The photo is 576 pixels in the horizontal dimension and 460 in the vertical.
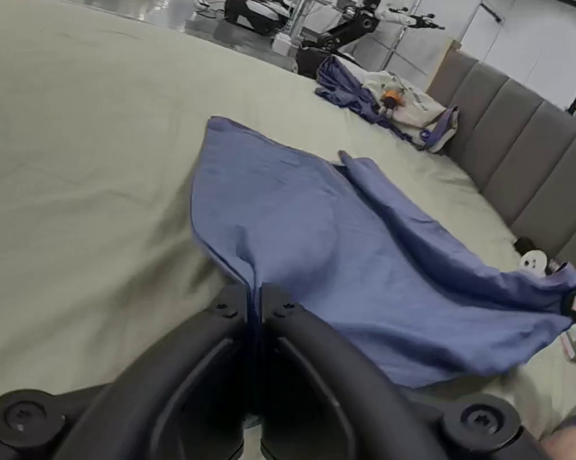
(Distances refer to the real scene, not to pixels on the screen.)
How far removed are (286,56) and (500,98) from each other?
2.829m

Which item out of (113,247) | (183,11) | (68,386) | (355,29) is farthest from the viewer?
(183,11)

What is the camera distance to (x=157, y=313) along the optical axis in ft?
0.833

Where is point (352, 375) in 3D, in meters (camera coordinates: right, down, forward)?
(0.016, 0.037, 0.076)

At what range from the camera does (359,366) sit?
0.259 feet

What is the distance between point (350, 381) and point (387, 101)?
41.20 inches

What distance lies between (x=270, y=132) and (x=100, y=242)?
0.400 m

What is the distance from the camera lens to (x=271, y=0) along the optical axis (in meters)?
3.740

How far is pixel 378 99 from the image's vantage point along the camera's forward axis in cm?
98.1

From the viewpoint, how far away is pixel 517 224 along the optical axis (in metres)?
0.771

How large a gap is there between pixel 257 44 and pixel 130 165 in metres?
3.350

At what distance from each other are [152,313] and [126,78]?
0.454 m

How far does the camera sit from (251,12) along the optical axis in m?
3.302

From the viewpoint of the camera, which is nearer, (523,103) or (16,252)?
(16,252)

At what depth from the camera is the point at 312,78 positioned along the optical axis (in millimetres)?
2425

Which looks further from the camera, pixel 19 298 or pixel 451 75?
pixel 451 75

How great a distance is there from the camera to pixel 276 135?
0.589 m

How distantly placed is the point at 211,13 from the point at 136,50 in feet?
11.987

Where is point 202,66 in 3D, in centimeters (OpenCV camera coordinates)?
(-20.5, -38.8, 68.7)

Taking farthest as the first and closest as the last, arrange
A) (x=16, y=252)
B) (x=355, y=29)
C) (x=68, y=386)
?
1. (x=355, y=29)
2. (x=16, y=252)
3. (x=68, y=386)

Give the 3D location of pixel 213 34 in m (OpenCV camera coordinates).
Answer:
(-0.751, -1.973, 2.809)

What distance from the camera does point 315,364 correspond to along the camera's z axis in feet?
0.274

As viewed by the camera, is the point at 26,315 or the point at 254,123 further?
the point at 254,123
